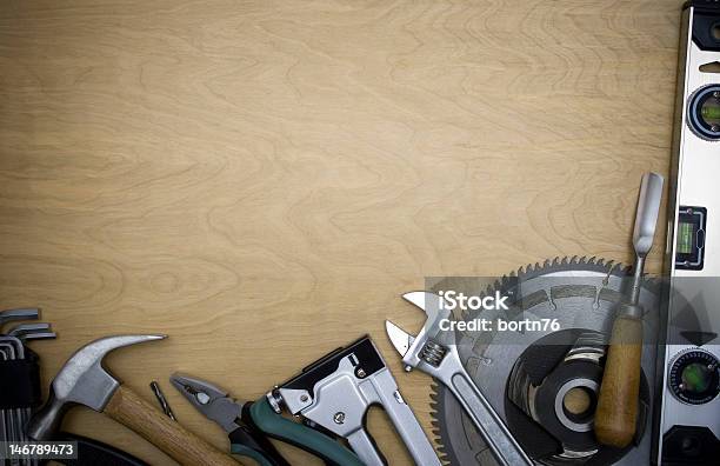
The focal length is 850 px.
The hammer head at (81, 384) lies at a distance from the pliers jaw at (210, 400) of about 11 cm.
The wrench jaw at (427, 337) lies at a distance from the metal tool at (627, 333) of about 17 cm.
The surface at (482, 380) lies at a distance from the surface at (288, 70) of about 31 cm.
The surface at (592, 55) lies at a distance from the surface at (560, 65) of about 3 cm.
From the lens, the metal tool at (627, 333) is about 70 cm away.
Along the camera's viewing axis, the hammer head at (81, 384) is 70 cm out.
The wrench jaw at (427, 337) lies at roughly 72 cm from the camera.
